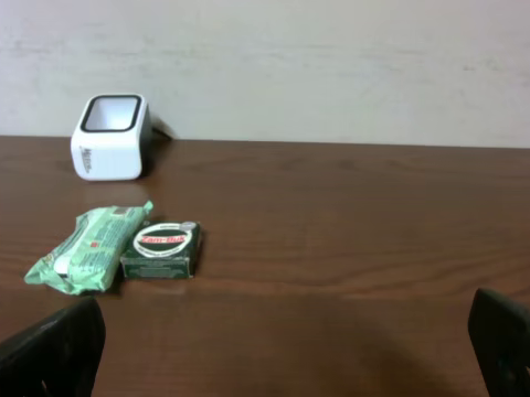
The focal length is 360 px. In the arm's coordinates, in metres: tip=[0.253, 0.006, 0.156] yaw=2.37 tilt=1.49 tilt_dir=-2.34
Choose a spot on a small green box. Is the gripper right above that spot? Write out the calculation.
Small green box: pixel (159, 257)
Where the gripper would land: below the picture
Error right in the picture ~ -0.109 m
Error up in the picture ~ 0.188 m
Picture right, in the arm's axes = (cos(yaw), sin(yaw)) = (cos(2.37), sin(2.37)) = (-0.717, 0.697)
Picture up, in the arm's axes = (-sin(yaw), cos(yaw)) = (-0.697, -0.717)
Move = error right * picture right + error up * picture up = -0.109 * (-0.717, 0.697) + 0.188 * (-0.697, -0.717) = (-0.053, -0.211) m
Target = tip + move = (0.253, 0.006) + (-0.053, -0.211) = (0.200, -0.205) m
Distance to move = sqrt((-0.053)**2 + (-0.211)**2) = 0.218 m
Lined up (within 0.02 m)? 0.218 >= 0.02, so no
